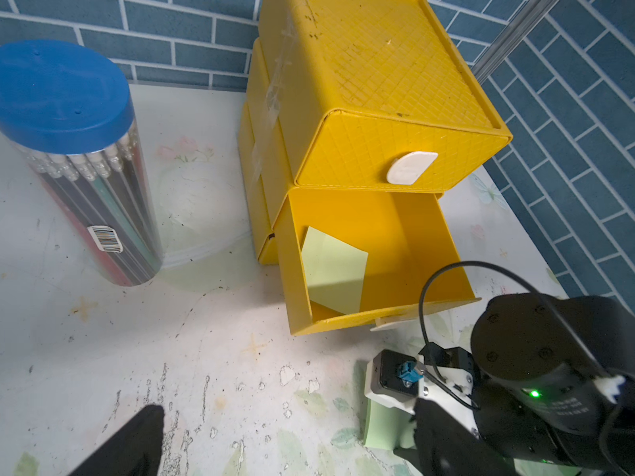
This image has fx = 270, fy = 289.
Tell me if the blue lid is up or down from the light green sticky note in this photo.
=> Up.
What horizontal direction, left or right, takes the blue lid to the light green sticky note in this picture?
=> Right.
Judging by depth from the camera, is the blue lid farther or closer than the light green sticky note?
=> Closer.
